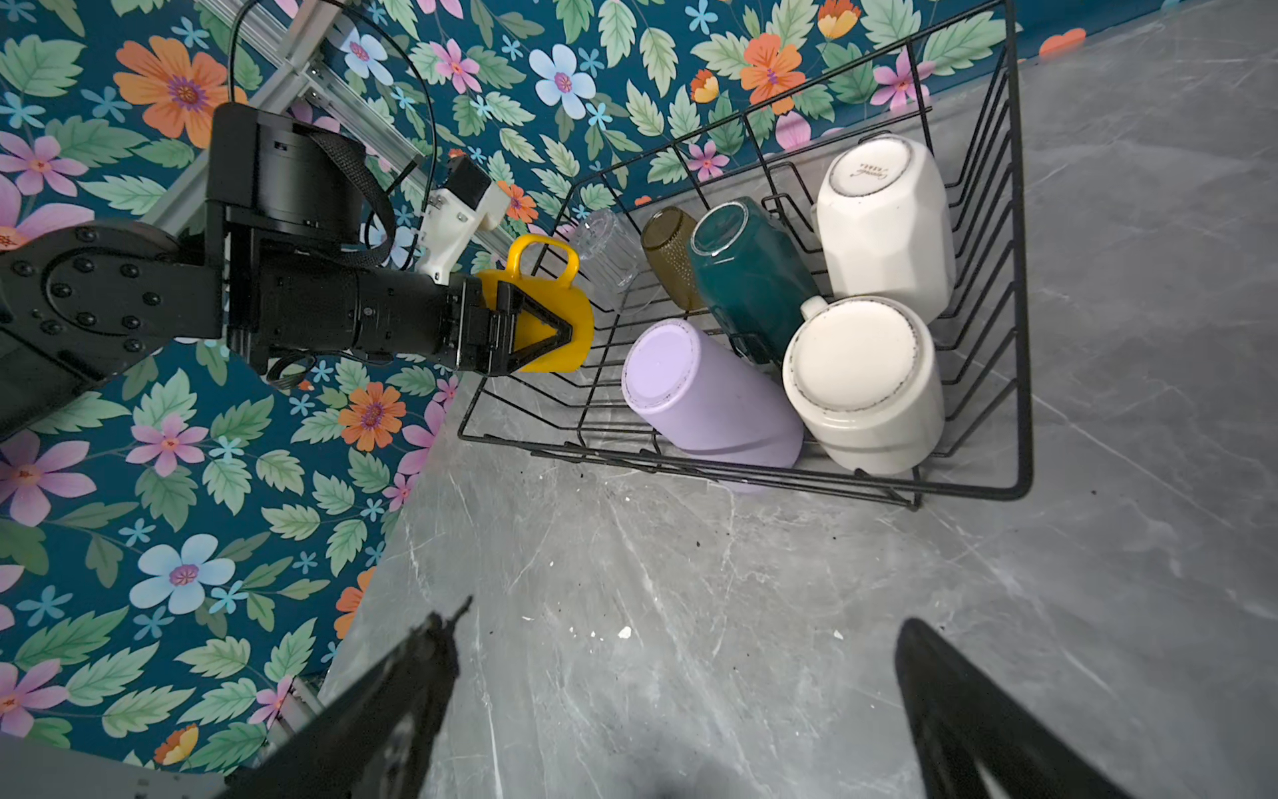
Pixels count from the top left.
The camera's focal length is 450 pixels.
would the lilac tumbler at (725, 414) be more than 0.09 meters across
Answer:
no
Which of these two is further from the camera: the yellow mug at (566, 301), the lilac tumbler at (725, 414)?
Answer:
Of the yellow mug at (566, 301) and the lilac tumbler at (725, 414), the more distant from the viewpoint is the yellow mug.
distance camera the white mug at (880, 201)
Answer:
Seen from the camera, the white mug at (880, 201) lies at a depth of 25.7 centimeters.
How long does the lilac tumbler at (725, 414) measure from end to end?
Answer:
The object referred to as the lilac tumbler at (725, 414) is roughly 14.1 centimeters long.
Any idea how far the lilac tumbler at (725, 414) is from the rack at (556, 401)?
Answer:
In the real scene, the lilac tumbler at (725, 414) and the rack at (556, 401) are separated by 30.2 centimeters, point to point.
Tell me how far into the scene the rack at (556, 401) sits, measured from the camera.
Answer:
The rack at (556, 401) lies at roughly 52.8 centimeters from the camera.
